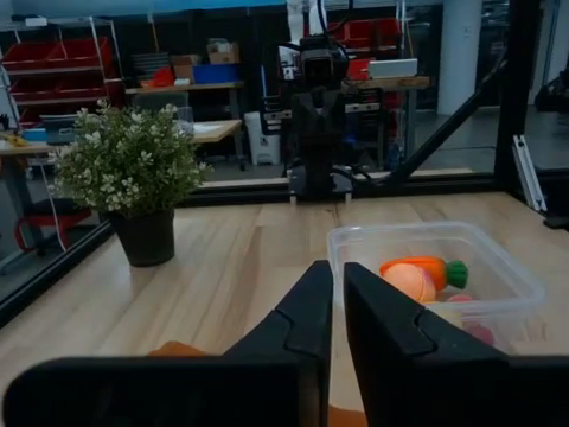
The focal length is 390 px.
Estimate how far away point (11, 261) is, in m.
2.72
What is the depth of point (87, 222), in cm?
303.0
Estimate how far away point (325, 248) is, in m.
0.56
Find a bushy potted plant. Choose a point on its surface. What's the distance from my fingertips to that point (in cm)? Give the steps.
Where the fingertips would meet: at (339, 284), depth ~ 11.0 cm
Bushy potted plant: at (130, 171), depth ~ 45.7 cm
Ahead = object depth - fingertip depth = 45.7 - 11.0 = 34.7 cm
Right of the fingertips ~ -21.6 cm
Down from the fingertips ~ -7.4 cm
Distance = sqrt(ahead**2 + right**2 + down**2) = sqrt(34.7**2 + (-21.6)**2 + (-7.4)**2) = 41.5 cm
